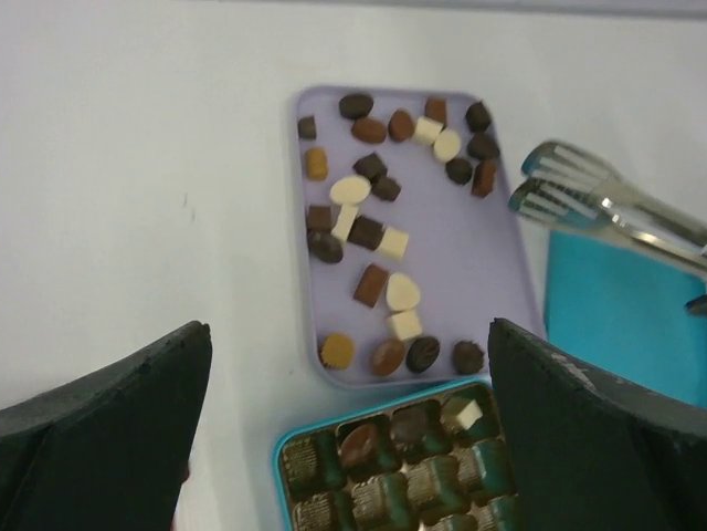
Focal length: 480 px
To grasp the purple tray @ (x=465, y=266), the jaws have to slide right.
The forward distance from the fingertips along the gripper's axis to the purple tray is 212 mm.
